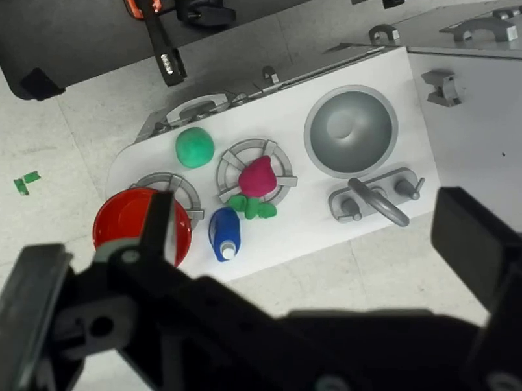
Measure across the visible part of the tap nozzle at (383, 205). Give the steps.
True span ≈ 12.2 cm
Edges: (349, 180), (408, 224)
Apparent span = √((408 − 349)² + (224 − 180)²) = 74 px
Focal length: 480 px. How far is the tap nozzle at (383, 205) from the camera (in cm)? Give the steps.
Depth = focal length × true span / apparent span = 480 × 12.2 / 74 = 79.1 cm
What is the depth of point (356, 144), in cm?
88.4
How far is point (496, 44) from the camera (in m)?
0.65
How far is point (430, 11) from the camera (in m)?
1.15
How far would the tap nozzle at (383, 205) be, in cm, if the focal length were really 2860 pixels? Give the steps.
Depth = focal length × true span / apparent span = 2860 × 12.2 / 74 = 471.5 cm
